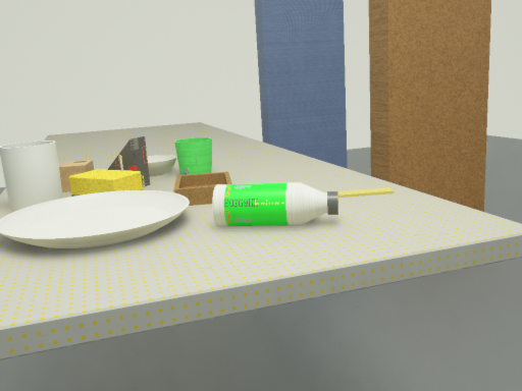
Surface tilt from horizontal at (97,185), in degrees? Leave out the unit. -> 90
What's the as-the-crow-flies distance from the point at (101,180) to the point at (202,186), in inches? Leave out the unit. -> 7
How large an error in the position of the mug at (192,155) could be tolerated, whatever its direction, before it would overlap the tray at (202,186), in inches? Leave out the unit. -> 5
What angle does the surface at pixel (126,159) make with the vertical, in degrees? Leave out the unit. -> 1
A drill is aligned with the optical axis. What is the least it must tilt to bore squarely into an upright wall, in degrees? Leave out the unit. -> 13
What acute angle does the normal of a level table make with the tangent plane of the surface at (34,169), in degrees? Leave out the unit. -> 0
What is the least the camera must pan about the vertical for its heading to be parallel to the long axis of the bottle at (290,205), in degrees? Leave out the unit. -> 80
